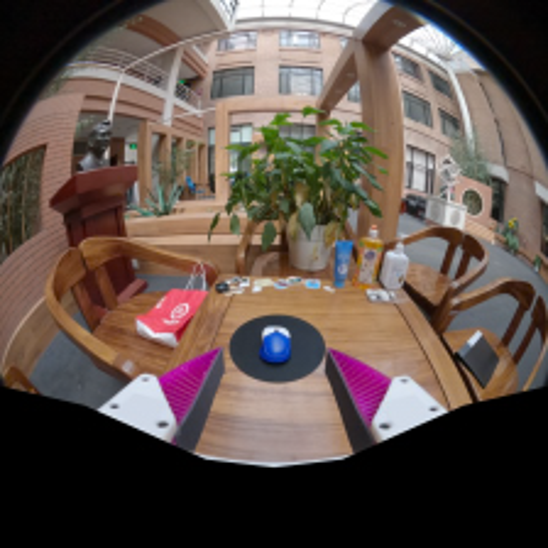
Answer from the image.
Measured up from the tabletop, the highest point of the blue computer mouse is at 4.8 cm.
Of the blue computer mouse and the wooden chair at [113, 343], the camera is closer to the blue computer mouse.
